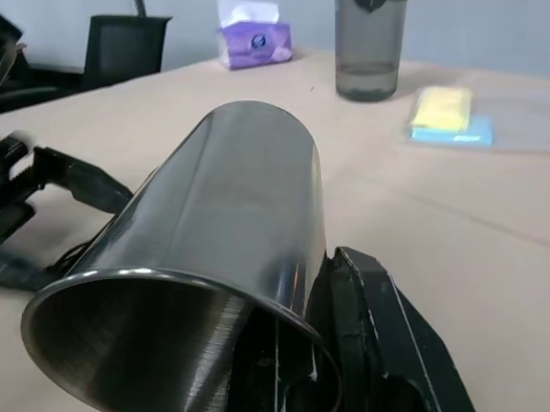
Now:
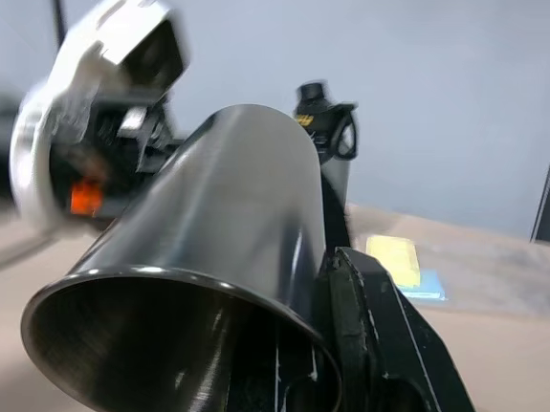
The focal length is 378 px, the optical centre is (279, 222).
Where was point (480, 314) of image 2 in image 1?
[526, 153]
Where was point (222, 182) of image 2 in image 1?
moved
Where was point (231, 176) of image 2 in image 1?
moved
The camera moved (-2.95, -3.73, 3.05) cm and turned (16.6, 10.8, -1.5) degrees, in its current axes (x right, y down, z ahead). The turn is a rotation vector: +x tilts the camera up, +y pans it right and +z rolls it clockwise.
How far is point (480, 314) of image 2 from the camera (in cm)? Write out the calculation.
Match in image 1: (526, 153)
Lens distortion: small
With the camera's turn undone = (526, 153) rotated by (-16.6, -10.8, 1.5) degrees = (433, 270)
Parallax in x = 433 - 480 = -47 px
Pixels from centre = 433 - 279 = 154 px
Depth = (focal length * move right - pixels from centre * move ahead) / parallax = (378 * (-2.95) - 154 * 3.05) / (-47) = (-1115.1 - 469.7) / (-47) = -1584.8 / (-47) = 33.7 cm
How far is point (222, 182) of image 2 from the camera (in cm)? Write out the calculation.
Match in image 1: it moved, so can't triangulate
Depth ≈ 8.1 cm
